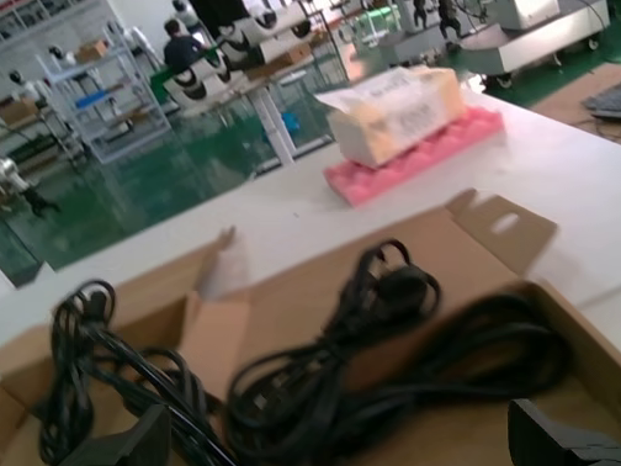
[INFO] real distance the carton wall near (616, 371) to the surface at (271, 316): 0.29m
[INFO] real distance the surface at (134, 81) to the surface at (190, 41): 1.11m
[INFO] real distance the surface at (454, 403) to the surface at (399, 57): 3.33m
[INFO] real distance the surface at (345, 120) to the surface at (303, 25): 1.45m
